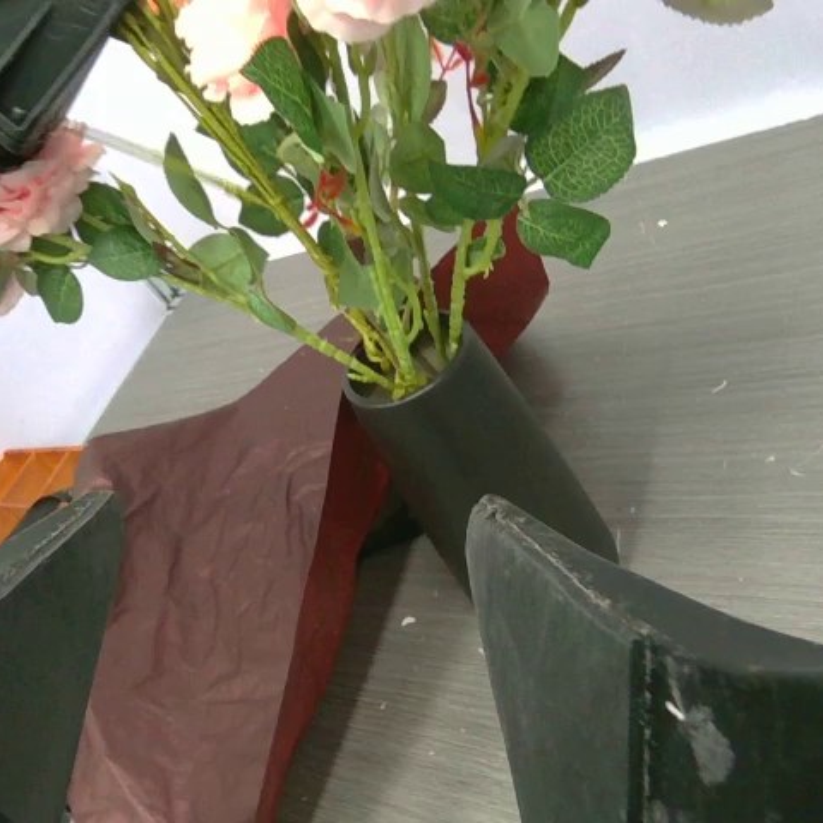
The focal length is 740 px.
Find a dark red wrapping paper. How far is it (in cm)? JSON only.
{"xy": [249, 484], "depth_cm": 73.1}
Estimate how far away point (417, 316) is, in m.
0.348
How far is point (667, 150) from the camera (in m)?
0.716
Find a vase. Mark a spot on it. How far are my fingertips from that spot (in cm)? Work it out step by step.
Where the fingertips would meet: pixel (288, 511), depth: about 14.9 cm
Vase: pixel (460, 438), depth: about 36.1 cm
Ahead = object depth - fingertip depth = 36.1 - 14.9 = 21.2 cm
Right of the fingertips: about 7.9 cm
Down from the fingertips: about -1.0 cm
Distance = sqrt(ahead^2 + right^2 + down^2) = sqrt(21.2^2 + 7.9^2 + (-1.0)^2) = 22.6 cm
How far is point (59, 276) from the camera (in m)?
0.368
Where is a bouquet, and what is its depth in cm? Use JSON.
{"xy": [314, 81], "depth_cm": 24.4}
